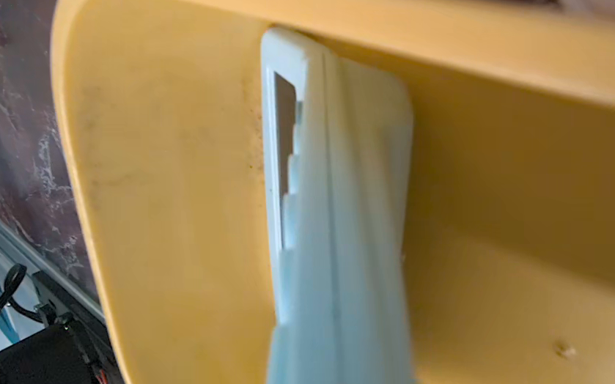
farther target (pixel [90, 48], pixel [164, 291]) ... pixel [164, 291]
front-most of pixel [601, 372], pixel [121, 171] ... pixel [601, 372]
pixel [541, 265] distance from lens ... 0.112 m
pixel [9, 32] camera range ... 0.345 m
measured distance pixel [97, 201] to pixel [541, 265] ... 0.122 m
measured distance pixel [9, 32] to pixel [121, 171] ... 0.257 m
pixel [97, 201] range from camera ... 0.148 m
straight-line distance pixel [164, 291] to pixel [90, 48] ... 0.081 m
